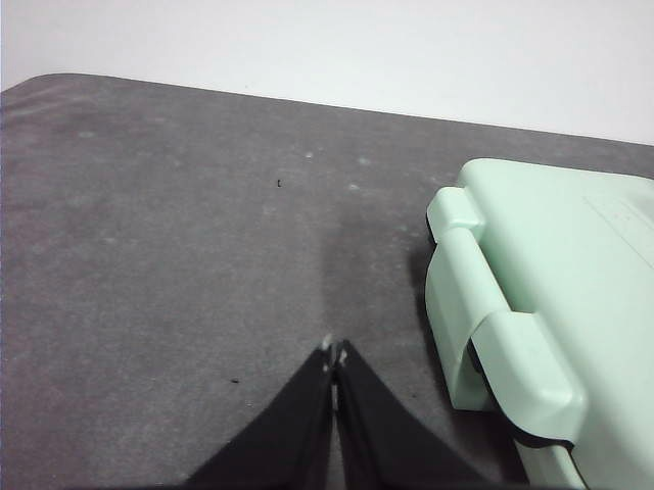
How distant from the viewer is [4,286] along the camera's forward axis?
0.936 ft

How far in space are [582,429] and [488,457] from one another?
0.072m

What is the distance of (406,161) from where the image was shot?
542 mm

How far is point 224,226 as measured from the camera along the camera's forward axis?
0.375 m

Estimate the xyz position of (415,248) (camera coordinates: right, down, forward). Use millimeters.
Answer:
(67, 2, 387)

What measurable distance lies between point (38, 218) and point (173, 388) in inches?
7.77

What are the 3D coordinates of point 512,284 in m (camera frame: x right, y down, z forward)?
(0.089, 0.020, 0.234)

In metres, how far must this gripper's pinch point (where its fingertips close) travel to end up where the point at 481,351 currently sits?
0.106

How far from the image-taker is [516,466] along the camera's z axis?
23.1 cm

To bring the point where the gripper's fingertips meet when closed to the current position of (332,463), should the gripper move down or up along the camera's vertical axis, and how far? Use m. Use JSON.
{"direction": "down", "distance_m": 0.073}

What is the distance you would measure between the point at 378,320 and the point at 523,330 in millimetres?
120

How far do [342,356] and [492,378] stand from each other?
4.42 inches

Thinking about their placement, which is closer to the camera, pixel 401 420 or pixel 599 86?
pixel 401 420

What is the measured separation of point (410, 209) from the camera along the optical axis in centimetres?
44.5

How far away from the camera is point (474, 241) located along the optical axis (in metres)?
0.266

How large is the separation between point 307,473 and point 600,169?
25.55 inches

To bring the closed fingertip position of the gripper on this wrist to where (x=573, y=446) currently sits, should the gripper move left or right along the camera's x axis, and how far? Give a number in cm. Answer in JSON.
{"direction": "right", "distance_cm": 9.0}

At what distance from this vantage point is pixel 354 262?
358 mm

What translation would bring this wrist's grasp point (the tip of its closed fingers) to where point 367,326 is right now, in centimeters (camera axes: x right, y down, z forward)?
(2.0, 2.3, 17.8)

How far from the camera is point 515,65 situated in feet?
2.163

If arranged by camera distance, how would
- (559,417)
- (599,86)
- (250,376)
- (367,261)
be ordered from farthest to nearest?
(599,86) → (367,261) → (250,376) → (559,417)

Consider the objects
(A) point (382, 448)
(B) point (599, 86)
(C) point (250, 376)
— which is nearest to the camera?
(A) point (382, 448)

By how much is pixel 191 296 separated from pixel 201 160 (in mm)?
210

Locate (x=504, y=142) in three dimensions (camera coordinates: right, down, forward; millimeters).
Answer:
(236, -144, 649)

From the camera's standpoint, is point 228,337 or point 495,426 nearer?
point 495,426

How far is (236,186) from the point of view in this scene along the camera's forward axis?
43.3cm

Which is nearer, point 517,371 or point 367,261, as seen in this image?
point 517,371
